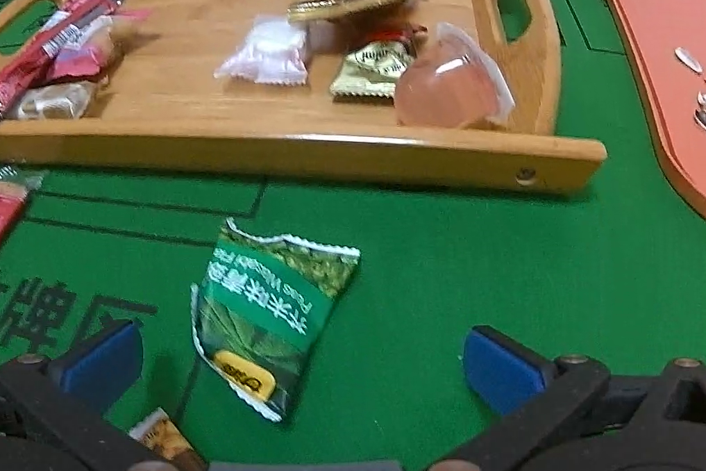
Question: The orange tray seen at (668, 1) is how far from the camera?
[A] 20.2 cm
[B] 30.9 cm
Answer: B

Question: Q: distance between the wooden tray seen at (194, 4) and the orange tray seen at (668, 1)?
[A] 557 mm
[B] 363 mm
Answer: B

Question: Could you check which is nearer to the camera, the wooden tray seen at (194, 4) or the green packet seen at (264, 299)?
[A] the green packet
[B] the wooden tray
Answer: A

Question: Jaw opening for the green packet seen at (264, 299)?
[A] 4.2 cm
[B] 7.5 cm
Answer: A

